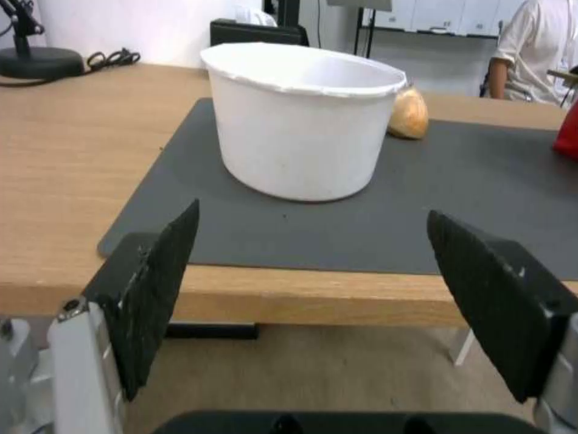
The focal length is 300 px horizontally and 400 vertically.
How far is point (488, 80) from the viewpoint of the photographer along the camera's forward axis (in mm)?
1902

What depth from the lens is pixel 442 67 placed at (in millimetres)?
2922

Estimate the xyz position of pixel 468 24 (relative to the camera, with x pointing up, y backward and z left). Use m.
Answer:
(1.303, -2.646, -1.620)

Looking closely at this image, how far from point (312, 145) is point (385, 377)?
100.9 cm

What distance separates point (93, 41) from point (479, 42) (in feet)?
10.820

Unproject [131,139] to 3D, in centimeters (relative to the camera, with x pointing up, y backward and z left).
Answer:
(8.0, -40.9, 21.7)

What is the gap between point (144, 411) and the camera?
97.1 centimetres

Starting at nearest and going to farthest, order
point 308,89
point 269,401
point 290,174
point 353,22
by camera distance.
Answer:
point 308,89 → point 290,174 → point 269,401 → point 353,22

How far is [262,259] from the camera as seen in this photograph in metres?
0.260

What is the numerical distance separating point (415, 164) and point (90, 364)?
441 millimetres

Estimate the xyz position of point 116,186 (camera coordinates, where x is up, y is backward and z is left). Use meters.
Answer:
(0.025, -0.323, 0.188)

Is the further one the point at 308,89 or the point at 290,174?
the point at 290,174

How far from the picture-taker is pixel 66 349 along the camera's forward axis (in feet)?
0.215

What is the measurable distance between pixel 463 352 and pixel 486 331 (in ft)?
4.125

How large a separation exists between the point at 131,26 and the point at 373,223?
0.735 m

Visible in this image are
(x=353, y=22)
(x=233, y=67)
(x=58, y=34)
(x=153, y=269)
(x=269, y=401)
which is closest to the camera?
(x=153, y=269)

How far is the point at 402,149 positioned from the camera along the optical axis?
0.467 m

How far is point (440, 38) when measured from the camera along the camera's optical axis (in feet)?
9.250

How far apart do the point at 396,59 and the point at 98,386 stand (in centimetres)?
322.2

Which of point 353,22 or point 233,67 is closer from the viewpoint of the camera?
point 233,67

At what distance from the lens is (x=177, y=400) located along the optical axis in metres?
0.994

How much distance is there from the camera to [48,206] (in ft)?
0.940

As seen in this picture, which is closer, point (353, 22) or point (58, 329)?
point (58, 329)
